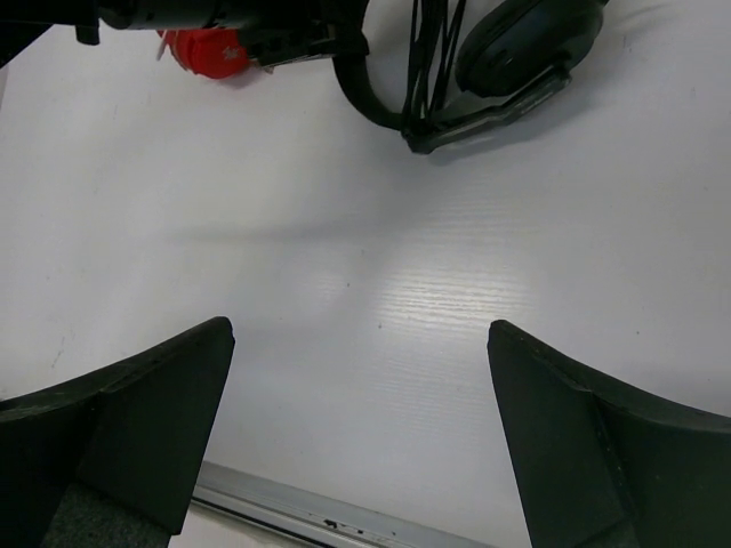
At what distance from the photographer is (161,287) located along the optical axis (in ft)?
1.537

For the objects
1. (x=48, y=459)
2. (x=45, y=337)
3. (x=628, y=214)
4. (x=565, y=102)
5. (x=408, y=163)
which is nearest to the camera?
(x=48, y=459)

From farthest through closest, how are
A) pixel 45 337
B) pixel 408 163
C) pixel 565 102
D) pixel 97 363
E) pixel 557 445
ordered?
pixel 45 337 → pixel 97 363 → pixel 408 163 → pixel 565 102 → pixel 557 445

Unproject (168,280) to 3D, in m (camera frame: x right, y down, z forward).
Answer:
(-0.216, 0.010, 0.466)

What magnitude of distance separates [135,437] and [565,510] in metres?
0.088

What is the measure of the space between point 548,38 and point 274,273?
0.276 metres

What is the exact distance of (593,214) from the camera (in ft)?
0.950

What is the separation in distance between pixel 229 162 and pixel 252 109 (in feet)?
0.191

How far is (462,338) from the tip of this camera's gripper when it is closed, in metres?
0.183

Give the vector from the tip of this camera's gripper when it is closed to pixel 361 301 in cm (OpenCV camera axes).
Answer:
(-0.5, 0.6, 20.9)

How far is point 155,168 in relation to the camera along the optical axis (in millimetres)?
502

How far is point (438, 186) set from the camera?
342 mm

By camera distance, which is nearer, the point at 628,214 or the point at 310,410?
the point at 628,214

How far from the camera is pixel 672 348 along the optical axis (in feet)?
0.851

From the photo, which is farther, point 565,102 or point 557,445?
point 565,102

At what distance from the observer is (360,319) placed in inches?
14.04

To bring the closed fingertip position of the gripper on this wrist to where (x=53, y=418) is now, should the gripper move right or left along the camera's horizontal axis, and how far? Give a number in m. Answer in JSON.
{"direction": "left", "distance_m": 0.044}

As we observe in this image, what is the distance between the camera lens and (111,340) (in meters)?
0.495

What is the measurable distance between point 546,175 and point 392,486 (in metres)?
0.248

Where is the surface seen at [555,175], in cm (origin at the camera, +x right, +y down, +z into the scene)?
(12.2, -6.5, 30.4)

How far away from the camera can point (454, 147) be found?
0.341m

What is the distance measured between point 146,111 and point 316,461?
0.441 m

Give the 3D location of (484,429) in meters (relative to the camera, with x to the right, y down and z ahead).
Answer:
(0.074, 0.107, 0.302)

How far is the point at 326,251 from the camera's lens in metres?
0.380

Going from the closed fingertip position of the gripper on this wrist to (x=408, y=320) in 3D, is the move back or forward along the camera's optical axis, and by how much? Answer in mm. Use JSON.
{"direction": "forward", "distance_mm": 188}

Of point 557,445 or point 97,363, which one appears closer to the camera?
point 557,445

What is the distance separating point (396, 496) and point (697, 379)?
20.8cm
